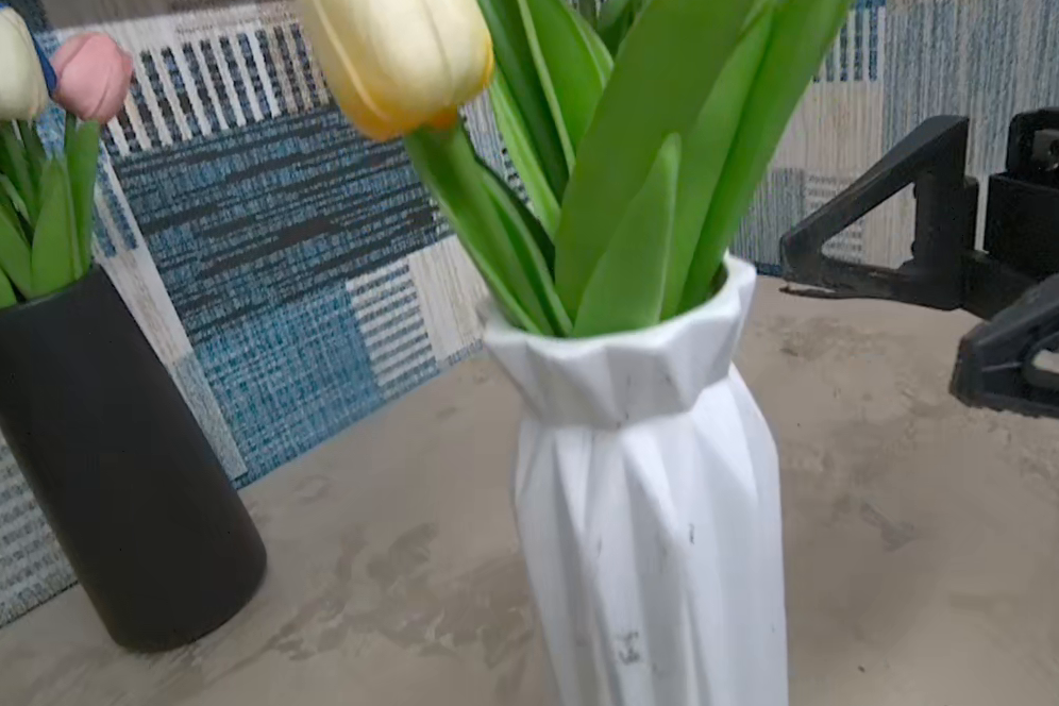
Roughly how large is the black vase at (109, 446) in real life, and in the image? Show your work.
Actual size ≈ 20.8 cm
Edges: (32, 300), (209, 632)
Size in pixels = √((209 − 32)² + (632 − 300)²) = 376 px
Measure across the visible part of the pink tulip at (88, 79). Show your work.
Actual size ≈ 4.2 cm
Edges: (72, 113), (109, 38)
Size in pixels = √((109 − 72)² + (113 − 38)²) = 84 px
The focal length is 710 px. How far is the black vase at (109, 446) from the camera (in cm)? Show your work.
Distance = focal length × actual size / size in pixels = 710 × 20.8 / 376 = 39.3 cm
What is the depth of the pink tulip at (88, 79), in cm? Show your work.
Distance = focal length × actual size / size in pixels = 710 × 4.2 / 84 = 35.5 cm
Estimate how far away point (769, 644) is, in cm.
21.0
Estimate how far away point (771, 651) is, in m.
0.212
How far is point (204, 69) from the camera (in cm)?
55.3
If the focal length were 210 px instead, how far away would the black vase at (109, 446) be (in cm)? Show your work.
Distance = focal length × actual size / size in pixels = 210 × 20.8 / 376 = 11.6 cm
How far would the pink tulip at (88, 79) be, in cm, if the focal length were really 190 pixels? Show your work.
Distance = focal length × actual size / size in pixels = 190 × 4.2 / 84 = 9.5 cm
